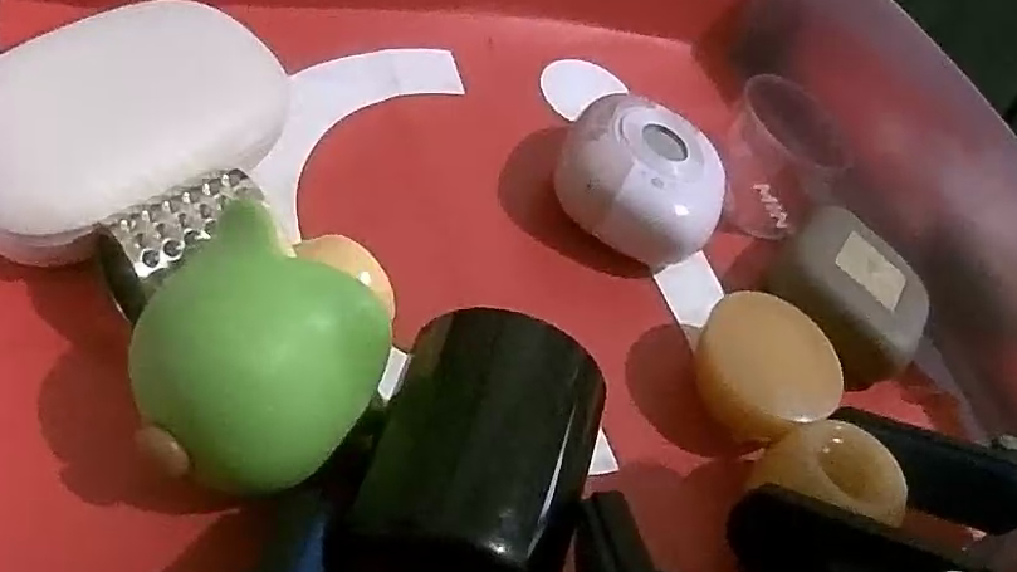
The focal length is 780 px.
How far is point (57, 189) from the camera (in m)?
0.127
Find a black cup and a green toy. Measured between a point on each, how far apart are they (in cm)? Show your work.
Black cup: pixel (473, 472), depth ≈ 10.6 cm
Green toy: pixel (258, 382), depth ≈ 10.7 cm
Gap in the image plane ≈ 3.3 cm
Depth gap = 10.7 - 10.6 = 0.1 cm
Straight-line distance = sqrt(gap in the image plane^2 + depth gap^2) = sqrt(3.3^2 + 0.1^2) = 3.3 cm
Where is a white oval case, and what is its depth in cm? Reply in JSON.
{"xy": [109, 138], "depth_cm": 13.7}
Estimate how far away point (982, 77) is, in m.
0.893
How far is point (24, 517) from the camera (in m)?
0.113
